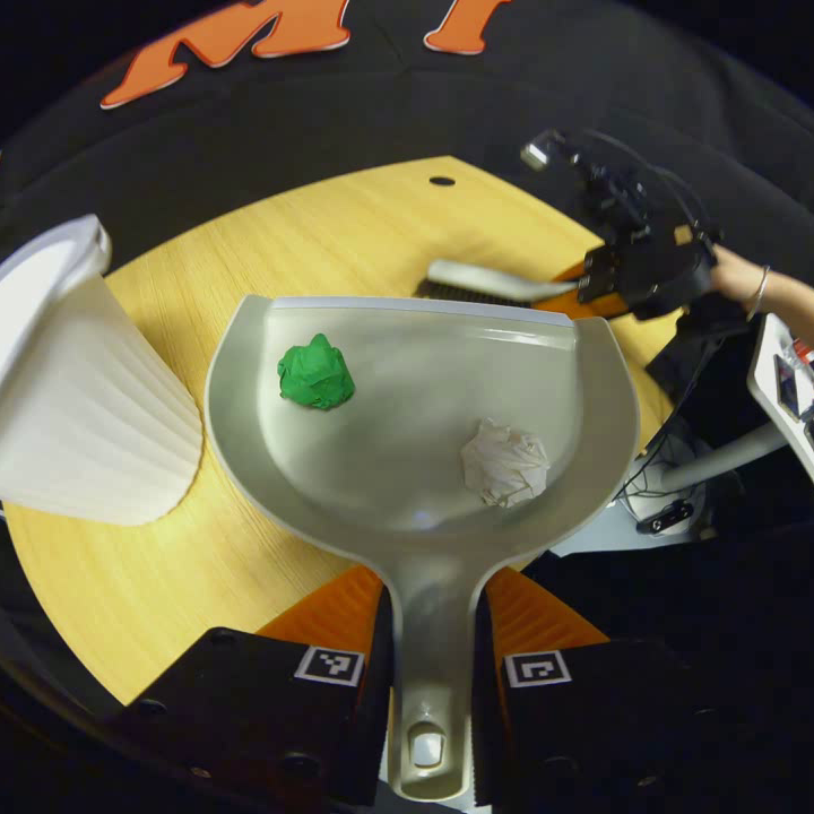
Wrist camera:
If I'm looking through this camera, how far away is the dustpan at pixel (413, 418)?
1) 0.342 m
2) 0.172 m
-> 2) 0.172 m
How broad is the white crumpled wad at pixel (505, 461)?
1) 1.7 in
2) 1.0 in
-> 1) 1.7 in
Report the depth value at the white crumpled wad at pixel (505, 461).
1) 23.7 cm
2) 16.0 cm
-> 2) 16.0 cm
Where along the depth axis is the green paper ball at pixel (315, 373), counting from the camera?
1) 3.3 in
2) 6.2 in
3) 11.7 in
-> 2) 6.2 in
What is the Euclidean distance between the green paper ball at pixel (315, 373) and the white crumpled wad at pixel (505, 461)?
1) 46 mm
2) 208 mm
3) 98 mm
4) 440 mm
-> 3) 98 mm
